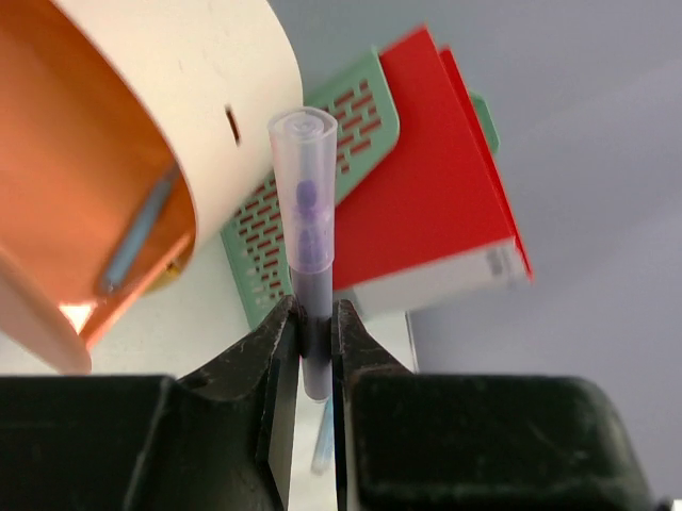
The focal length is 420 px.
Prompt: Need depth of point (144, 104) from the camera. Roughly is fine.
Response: Roughly 20 cm

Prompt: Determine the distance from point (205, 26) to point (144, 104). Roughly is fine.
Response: Roughly 8 cm

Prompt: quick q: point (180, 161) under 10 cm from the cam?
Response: No

